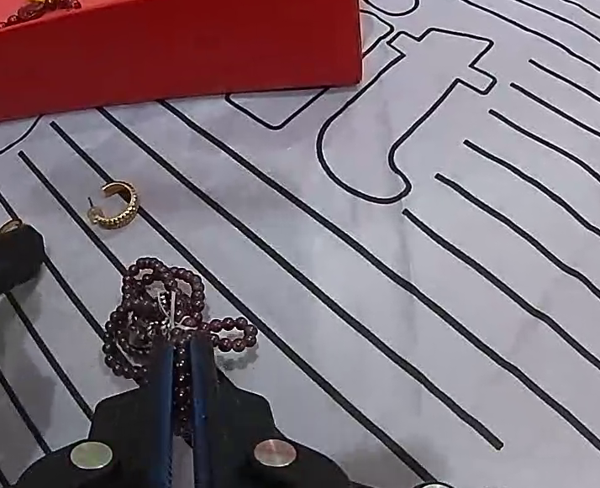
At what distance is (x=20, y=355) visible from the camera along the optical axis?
150 millimetres

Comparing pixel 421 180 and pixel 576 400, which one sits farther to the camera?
pixel 421 180

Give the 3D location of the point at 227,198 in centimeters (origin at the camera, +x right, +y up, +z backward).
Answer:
(-2.4, 1.5, -17.2)

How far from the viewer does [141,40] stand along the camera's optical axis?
0.165 meters

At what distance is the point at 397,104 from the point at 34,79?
14.1 cm

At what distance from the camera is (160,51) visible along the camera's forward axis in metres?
0.171

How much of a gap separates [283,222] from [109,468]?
10.4 centimetres

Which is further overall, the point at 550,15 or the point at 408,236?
the point at 550,15

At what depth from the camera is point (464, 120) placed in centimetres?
17.7

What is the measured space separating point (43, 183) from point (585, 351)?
0.198 meters

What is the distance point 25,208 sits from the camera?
0.179 metres

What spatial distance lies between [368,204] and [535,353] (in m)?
0.069

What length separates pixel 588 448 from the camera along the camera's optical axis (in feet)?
0.394

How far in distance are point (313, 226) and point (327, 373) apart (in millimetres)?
47

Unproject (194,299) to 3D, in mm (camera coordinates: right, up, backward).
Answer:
(-31, -16, -149)

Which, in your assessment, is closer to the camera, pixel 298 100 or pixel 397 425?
pixel 397 425

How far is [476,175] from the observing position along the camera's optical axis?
0.165m

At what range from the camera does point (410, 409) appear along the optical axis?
0.133 meters

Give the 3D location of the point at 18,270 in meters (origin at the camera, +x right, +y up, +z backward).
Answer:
(-0.088, -0.009, -0.147)

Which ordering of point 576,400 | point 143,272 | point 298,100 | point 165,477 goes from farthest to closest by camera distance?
point 298,100 → point 143,272 → point 576,400 → point 165,477

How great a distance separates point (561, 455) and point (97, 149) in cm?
19.0

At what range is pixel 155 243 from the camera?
167 mm

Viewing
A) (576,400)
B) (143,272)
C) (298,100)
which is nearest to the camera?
(576,400)
